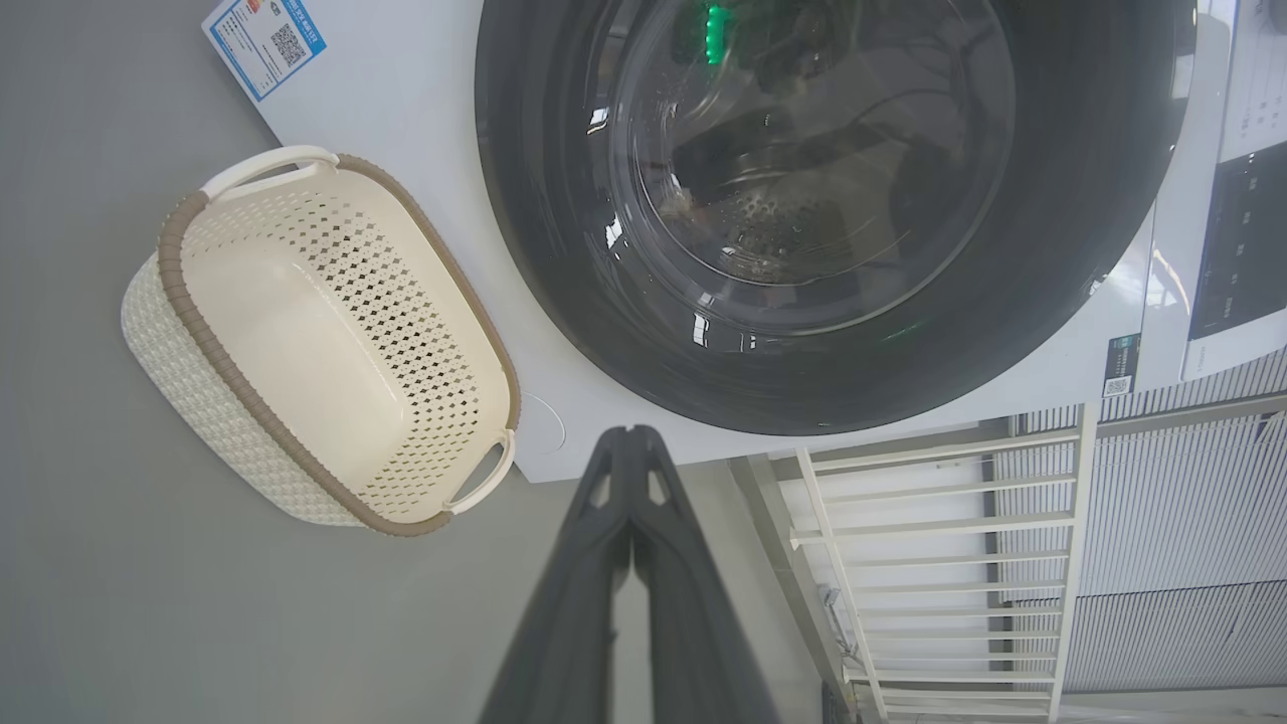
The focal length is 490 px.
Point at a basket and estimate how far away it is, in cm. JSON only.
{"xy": [310, 335], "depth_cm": 45.2}
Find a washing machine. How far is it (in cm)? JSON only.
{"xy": [833, 222], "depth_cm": 40.0}
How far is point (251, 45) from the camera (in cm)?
38.6
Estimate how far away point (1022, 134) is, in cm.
31.2
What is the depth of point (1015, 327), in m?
0.354
